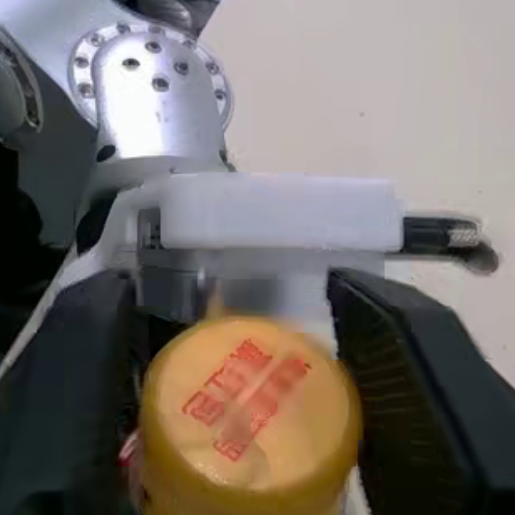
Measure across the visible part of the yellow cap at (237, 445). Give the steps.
True size ≈ 2.5 cm
Edges: (143, 442), (357, 449)
Size in pixels = sqrt((357 - 143)^2 + (449 - 442)^2) = 214 px
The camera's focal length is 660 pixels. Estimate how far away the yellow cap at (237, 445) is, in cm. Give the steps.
Distance = focal length * true size / size in pixels = 660 * 2.5 / 214 = 7.7 cm
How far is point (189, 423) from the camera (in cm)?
7.6
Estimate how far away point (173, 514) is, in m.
0.078
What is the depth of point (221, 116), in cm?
22.6
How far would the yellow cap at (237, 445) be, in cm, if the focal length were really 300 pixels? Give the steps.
Distance = focal length * true size / size in pixels = 300 * 2.5 / 214 = 3.5 cm
